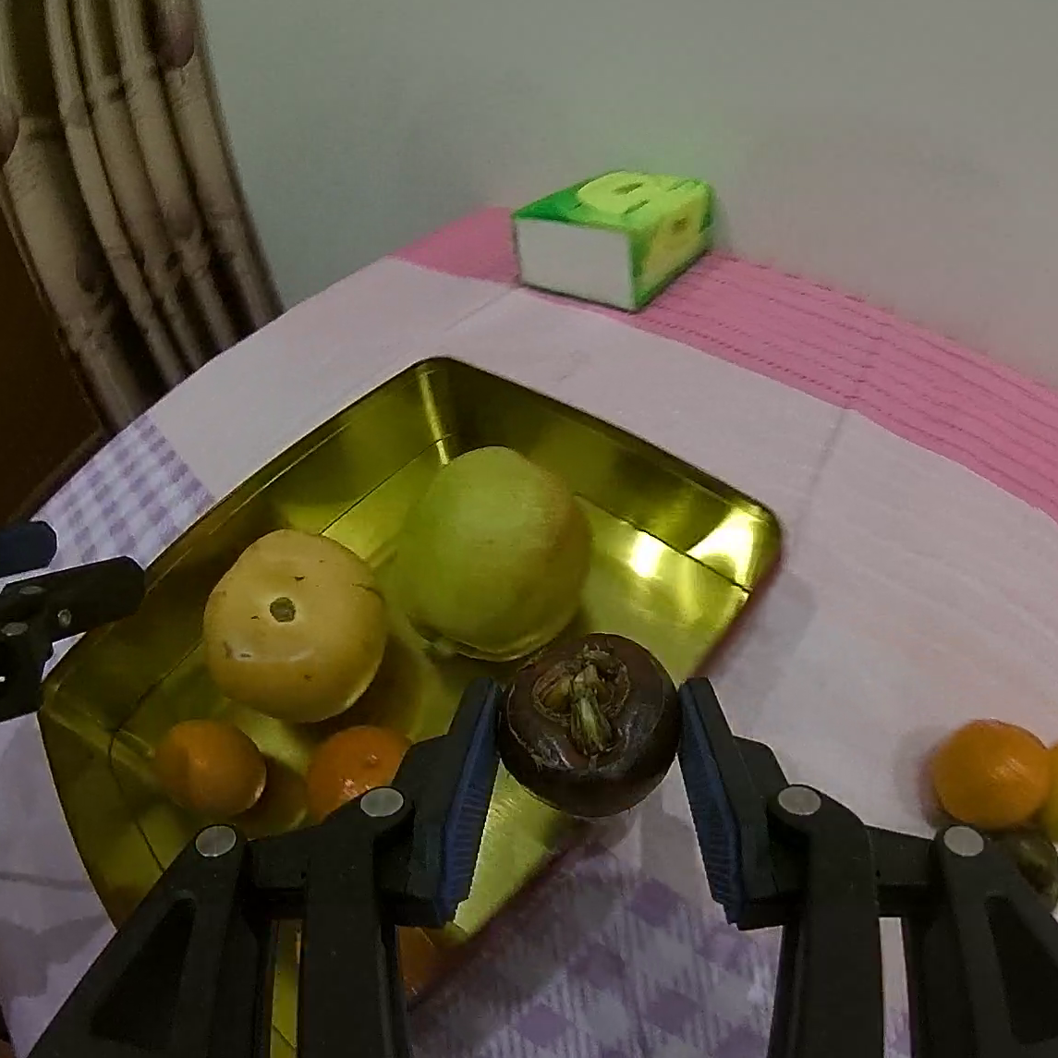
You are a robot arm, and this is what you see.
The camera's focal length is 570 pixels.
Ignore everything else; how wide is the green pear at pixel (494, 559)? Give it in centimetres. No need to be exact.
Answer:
Around 6 cm across.
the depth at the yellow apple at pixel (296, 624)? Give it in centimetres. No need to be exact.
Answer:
About 16 cm.
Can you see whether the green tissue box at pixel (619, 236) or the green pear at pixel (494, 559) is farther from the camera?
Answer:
That would be the green tissue box.
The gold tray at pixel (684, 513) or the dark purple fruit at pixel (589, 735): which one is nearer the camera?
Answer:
The dark purple fruit is nearer the lens.
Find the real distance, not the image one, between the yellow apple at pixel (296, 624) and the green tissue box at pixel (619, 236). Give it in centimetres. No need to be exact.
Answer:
Looks like 28 cm.
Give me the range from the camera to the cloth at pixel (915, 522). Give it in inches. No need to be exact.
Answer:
I'd estimate 9 in.
